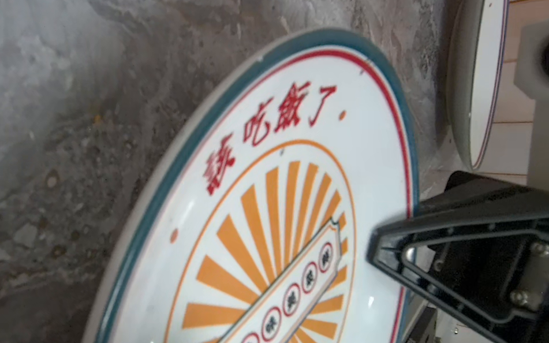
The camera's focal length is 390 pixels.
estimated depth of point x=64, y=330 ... 77 mm
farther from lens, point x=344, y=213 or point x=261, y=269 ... point x=344, y=213
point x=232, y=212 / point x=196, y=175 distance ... 25 mm
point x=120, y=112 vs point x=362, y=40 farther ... point x=362, y=40
